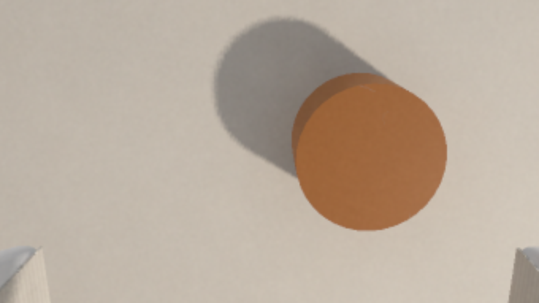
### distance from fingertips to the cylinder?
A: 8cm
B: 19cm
A

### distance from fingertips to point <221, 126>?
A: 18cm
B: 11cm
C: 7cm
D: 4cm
B

